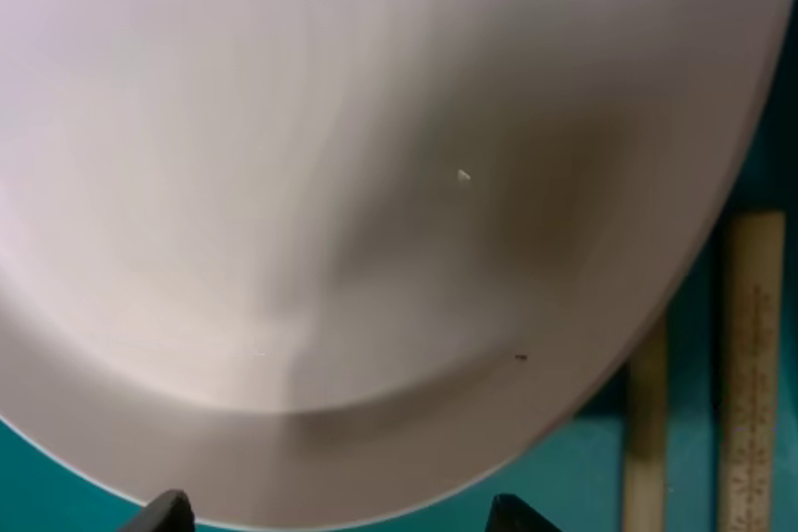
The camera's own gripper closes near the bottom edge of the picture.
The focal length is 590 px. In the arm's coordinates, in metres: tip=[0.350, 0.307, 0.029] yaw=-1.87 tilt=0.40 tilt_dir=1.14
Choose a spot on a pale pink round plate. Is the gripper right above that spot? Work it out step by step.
Pale pink round plate: at (280, 228)
Going straight down, the gripper lands at: (368, 470)
Error right in the picture ~ -0.025 m
Error up in the picture ~ 0.039 m
Picture right, in the arm's axes = (cos(yaw), sin(yaw)) = (cos(-1.87), sin(-1.87)) = (-0.295, -0.956)
Picture up, in the arm's axes = (-sin(yaw), cos(yaw)) = (0.956, -0.295)
Move = error right * picture right + error up * picture up = -0.025 * (-0.295, -0.956) + 0.039 * (0.956, -0.295) = (0.045, 0.012) m
Goal = tip + move = (0.350, 0.307) + (0.045, 0.012) = (0.395, 0.319) m
Distance to move = sqrt(0.045**2 + 0.012**2) = 0.047 m
Lined up (within 0.02 m)? 0.047 >= 0.02, so no
